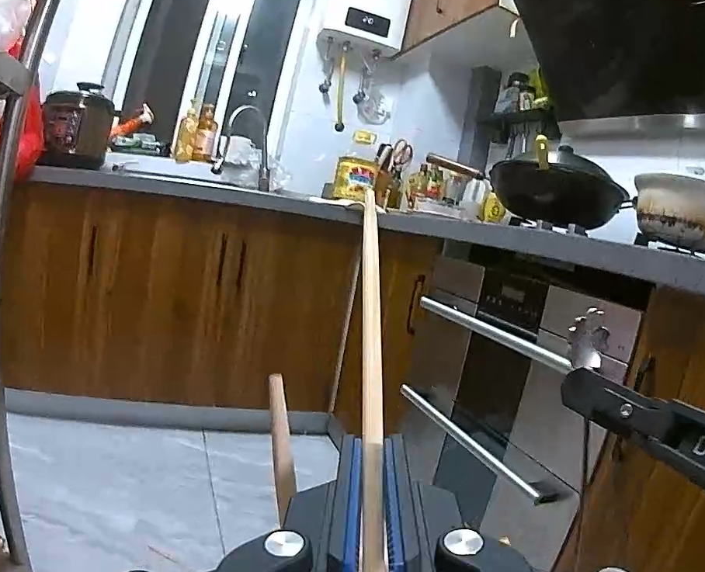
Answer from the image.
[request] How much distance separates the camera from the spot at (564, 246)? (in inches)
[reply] Estimated at 27.1 in.
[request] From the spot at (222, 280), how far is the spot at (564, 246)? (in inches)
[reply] About 40.3 in apart.
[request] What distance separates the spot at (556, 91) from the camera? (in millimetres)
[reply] Close to 1338 mm.
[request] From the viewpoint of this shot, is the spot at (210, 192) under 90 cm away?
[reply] no
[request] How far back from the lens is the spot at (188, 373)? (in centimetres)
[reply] It's about 142.7 cm away.
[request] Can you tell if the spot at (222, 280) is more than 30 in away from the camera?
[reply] yes
